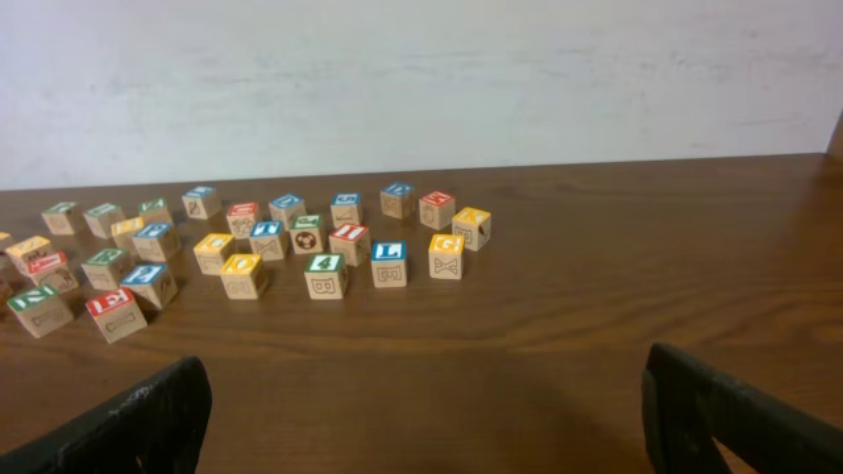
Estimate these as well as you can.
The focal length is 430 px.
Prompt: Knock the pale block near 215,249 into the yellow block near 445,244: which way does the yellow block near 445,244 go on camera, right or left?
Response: right

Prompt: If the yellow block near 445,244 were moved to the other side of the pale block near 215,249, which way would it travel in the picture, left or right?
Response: left

